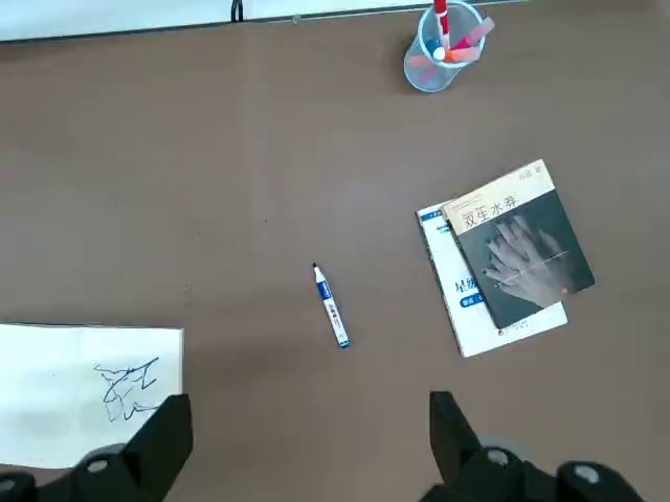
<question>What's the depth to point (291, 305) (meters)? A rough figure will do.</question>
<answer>about 0.62 meters</answer>
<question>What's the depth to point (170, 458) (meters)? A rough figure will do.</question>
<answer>about 0.12 meters</answer>
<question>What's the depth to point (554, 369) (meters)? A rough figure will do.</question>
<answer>about 0.64 meters</answer>
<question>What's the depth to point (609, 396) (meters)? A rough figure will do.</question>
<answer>about 0.64 meters</answer>
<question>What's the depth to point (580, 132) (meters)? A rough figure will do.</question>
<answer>about 0.63 meters</answer>
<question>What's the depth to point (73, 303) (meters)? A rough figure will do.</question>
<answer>about 0.61 meters</answer>
